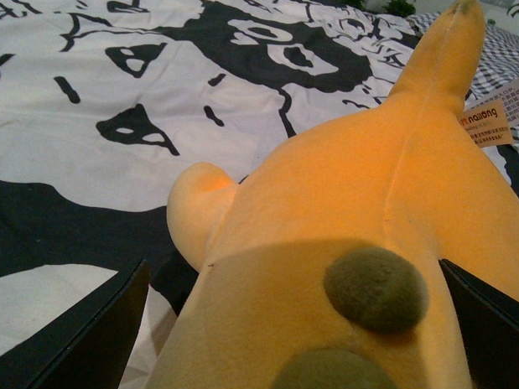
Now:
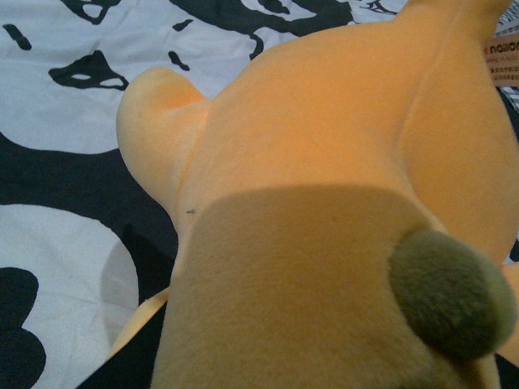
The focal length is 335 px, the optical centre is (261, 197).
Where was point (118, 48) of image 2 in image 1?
[158, 101]
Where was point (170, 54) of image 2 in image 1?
[205, 108]
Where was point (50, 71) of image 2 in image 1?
[97, 125]
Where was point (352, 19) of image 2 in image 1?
[371, 74]
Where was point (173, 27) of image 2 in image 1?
[209, 82]
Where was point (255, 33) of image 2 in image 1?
[283, 88]
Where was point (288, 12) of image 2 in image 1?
[312, 66]
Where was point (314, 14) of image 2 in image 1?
[336, 69]
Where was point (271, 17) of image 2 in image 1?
[297, 71]
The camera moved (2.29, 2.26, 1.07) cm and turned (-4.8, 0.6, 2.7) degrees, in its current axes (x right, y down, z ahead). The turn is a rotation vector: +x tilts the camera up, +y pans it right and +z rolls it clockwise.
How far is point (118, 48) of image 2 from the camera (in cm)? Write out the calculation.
Same point in image 1: (158, 101)
Lens distortion: small
Corrected for the turn = (158, 101) rotated by (4.8, -0.6, -2.7) degrees = (146, 75)
Parallax in x = 146 - 118 = 28 px
Pixels from centre = 146 - 261 = -115 px
Depth = (focal length * move right - pixels from centre * move ahead) / parallax = (335 * 2.29 - (-115) * 1.07) / 28 = (767.15 - (-123.05)) / 28 = 890.2 / 28 = 31.8 cm
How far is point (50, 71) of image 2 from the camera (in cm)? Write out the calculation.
Same point in image 1: (97, 125)
Lens distortion: small
Corrected for the turn = (97, 125) rotated by (4.8, -0.6, -2.7) degrees = (85, 103)
Parallax in x = 85 - 50 = 35 px
Pixels from centre = 85 - 261 = -176 px
Depth = (focal length * move right - pixels from centre * move ahead) / parallax = (335 * 2.29 - (-176) * 1.07) / 35 = (767.15 - (-188.32)) / 35 = 955.47 / 35 = 27.3 cm
